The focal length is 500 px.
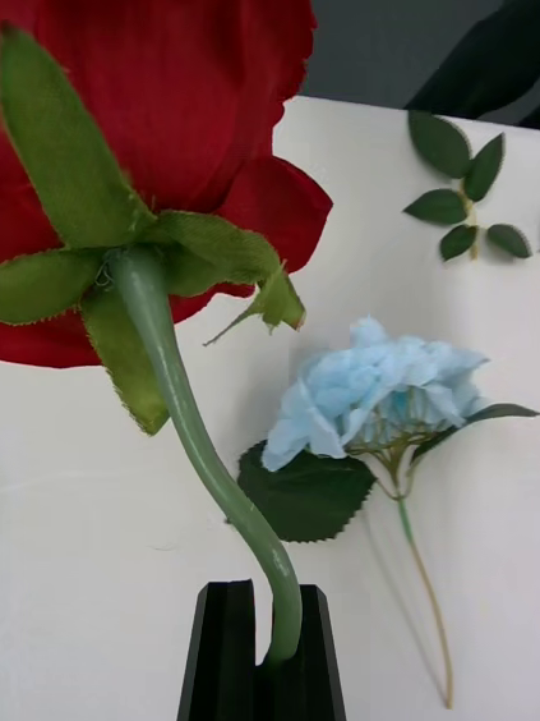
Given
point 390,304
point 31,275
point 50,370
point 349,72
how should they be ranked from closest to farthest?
1. point 31,275
2. point 50,370
3. point 390,304
4. point 349,72

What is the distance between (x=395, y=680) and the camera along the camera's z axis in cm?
37.6

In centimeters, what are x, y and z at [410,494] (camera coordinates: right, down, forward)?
(11.0, 10.4, 39.5)

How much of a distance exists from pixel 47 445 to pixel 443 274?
33.4 centimetres

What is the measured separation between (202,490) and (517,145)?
0.42 meters

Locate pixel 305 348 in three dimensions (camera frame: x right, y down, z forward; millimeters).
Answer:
(27, -10, 383)

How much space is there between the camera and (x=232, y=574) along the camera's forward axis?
35.1cm

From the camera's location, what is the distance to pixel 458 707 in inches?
15.26

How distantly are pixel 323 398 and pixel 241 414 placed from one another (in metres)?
0.07

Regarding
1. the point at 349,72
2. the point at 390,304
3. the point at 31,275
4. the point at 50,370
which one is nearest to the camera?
the point at 31,275

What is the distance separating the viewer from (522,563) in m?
0.42

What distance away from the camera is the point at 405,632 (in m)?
0.38

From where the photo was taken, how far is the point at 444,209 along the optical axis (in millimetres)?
424

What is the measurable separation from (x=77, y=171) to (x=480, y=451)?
1.356 ft

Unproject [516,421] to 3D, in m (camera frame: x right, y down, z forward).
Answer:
(0.210, 0.052, 0.428)

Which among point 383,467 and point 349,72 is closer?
point 383,467

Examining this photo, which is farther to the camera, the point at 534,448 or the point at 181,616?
the point at 534,448

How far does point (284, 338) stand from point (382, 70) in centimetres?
124.5

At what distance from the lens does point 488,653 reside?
39.9cm

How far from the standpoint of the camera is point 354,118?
1.368 ft

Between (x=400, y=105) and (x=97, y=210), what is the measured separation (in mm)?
1462

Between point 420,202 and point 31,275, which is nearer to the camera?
point 31,275

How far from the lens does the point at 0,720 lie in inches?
12.04
